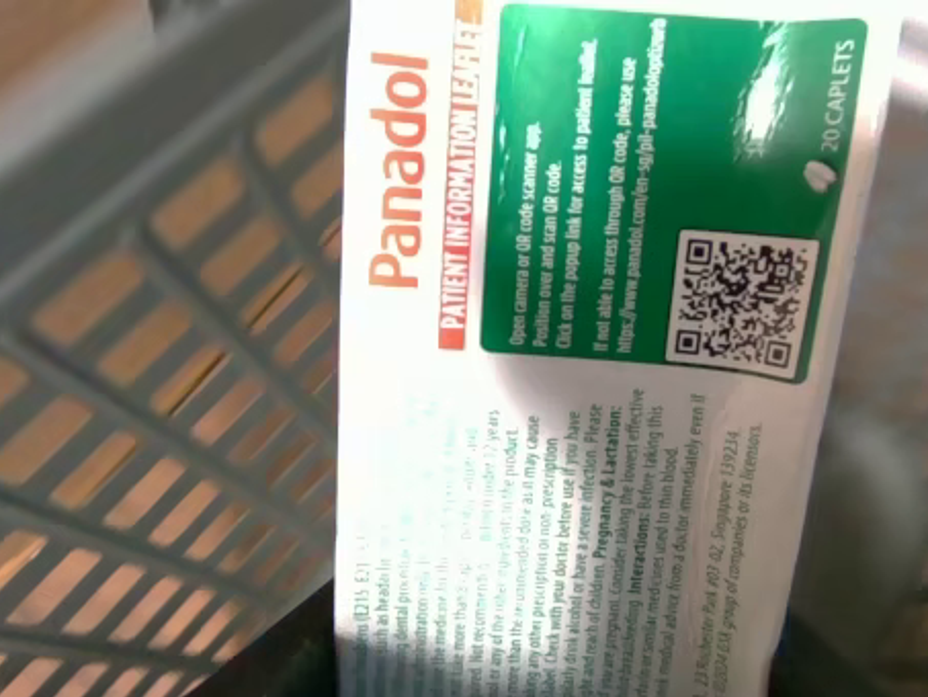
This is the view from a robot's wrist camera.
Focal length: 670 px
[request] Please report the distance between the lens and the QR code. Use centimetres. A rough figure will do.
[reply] ~6 centimeters
